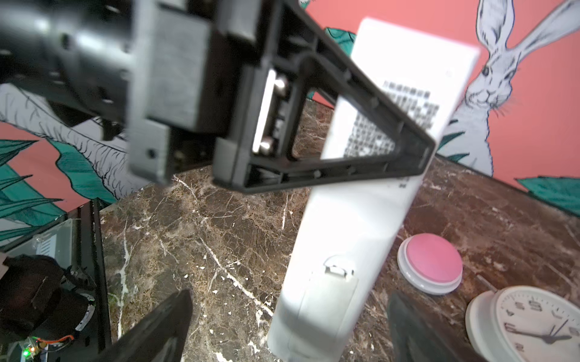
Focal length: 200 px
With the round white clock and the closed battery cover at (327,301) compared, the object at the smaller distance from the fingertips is the closed battery cover.
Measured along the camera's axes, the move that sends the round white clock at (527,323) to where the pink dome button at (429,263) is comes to 67 millimetres left, 42 millimetres up and 67 millimetres forward.
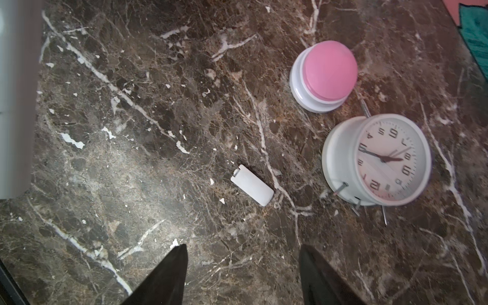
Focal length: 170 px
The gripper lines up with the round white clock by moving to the right.
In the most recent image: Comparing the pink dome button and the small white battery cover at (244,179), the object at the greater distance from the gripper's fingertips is the pink dome button.
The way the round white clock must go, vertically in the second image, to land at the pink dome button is up.
